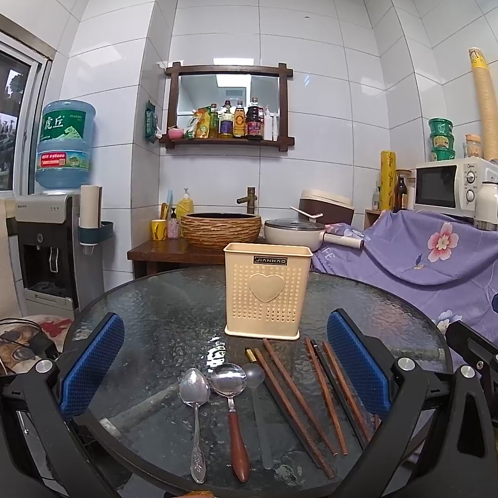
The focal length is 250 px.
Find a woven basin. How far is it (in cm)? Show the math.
Pixel: (221, 230)
Endpoints: (180, 231), (259, 232)
Size in pixels = sqrt((259 - 180)^2 + (232 - 231)^2) = 79 px
Real size ≈ 36.1 cm
Depth = focal length * real size / size in pixels = 250 * 36.1 / 79 = 114.2 cm
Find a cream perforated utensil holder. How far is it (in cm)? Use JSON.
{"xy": [267, 290], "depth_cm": 39.9}
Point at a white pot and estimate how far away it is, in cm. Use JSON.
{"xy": [289, 230], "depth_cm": 102.0}
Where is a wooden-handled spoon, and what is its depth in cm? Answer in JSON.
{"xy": [230, 393], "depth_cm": 27.2}
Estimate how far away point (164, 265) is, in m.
1.103
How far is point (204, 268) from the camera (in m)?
0.833
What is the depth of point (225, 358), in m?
0.360
